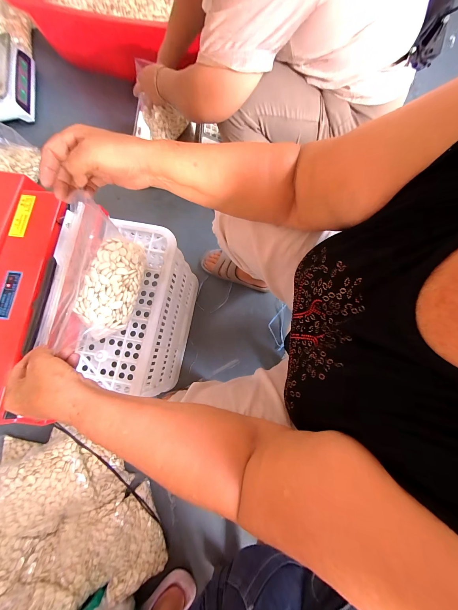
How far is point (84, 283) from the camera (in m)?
0.413
